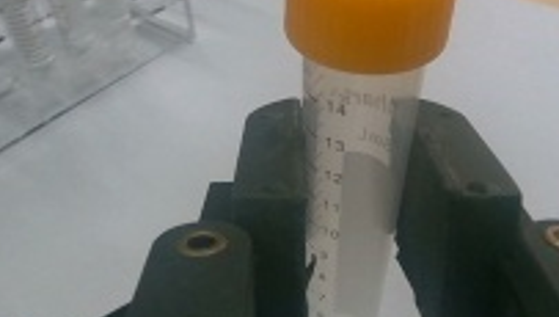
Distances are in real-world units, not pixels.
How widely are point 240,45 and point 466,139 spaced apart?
0.935 ft

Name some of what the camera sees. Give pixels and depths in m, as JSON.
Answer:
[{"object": "held tube", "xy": [359, 103], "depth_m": 0.068}]

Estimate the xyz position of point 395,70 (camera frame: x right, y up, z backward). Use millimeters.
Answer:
(12, 9, -63)

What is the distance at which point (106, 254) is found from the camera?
0.806 feet

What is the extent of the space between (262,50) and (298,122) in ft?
0.881

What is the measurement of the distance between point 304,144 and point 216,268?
23 mm

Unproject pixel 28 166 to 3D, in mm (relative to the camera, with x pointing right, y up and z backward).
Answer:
(-119, -4, -290)

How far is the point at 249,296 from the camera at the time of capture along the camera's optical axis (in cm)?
6.3

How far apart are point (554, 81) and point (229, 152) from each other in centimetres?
17.4

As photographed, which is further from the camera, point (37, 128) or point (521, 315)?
point (37, 128)

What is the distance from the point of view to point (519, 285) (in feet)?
0.234

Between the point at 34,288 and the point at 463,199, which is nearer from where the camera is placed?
the point at 463,199

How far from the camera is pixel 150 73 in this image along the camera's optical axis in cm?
34.1

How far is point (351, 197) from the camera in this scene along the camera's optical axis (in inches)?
3.16

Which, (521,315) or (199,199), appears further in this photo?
(199,199)

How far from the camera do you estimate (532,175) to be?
0.259 metres

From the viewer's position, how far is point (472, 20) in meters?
0.357

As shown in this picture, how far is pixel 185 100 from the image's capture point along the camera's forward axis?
0.319 meters
